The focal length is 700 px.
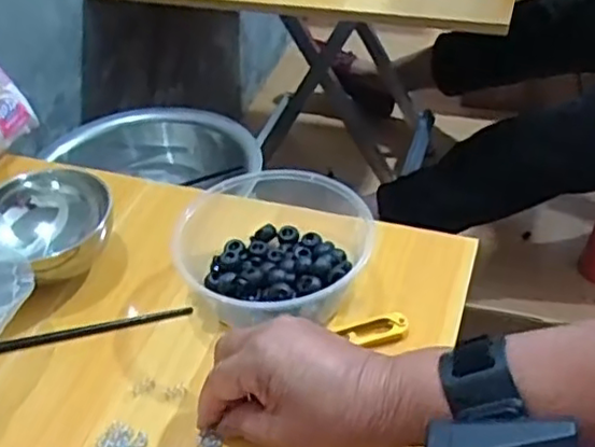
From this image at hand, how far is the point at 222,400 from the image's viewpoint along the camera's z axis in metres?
0.413

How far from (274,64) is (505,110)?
1.780 feet

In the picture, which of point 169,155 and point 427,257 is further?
point 169,155

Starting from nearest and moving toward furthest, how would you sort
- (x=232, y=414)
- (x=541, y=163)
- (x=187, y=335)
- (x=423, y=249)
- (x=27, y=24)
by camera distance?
1. (x=232, y=414)
2. (x=187, y=335)
3. (x=423, y=249)
4. (x=27, y=24)
5. (x=541, y=163)

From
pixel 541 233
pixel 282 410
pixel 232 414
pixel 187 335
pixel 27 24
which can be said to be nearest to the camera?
pixel 282 410

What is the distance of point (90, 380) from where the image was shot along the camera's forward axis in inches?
18.80

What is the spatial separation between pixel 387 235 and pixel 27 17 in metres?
0.585

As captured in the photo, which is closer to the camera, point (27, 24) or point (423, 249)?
point (423, 249)

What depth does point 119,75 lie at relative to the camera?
113.0cm

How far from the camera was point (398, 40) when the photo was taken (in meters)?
1.370

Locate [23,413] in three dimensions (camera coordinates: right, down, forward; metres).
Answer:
(-0.182, 0.126, 0.456)

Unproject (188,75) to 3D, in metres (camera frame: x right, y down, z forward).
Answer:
(-0.201, -0.272, 1.297)

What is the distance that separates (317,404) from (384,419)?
3.6 cm

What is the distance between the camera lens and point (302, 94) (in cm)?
163.5

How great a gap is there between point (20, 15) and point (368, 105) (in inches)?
33.15

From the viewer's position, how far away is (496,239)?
130.8 centimetres

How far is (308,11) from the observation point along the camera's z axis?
35.85 inches

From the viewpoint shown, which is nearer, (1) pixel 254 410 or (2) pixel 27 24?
(1) pixel 254 410

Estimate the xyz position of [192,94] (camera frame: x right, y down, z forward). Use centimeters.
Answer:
(-20.0, -24.5, 132.9)

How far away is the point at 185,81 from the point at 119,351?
0.881m

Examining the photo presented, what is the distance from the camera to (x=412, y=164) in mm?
1455

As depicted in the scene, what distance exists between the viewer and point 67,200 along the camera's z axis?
559 millimetres

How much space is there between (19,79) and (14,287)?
495 mm
